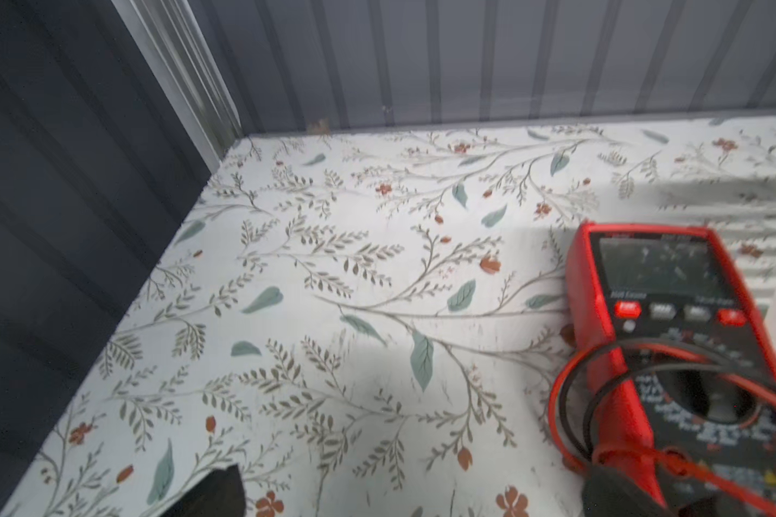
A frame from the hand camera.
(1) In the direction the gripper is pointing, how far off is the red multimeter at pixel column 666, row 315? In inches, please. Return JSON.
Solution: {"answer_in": 3.6}
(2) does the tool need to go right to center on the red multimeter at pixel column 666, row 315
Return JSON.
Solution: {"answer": true}
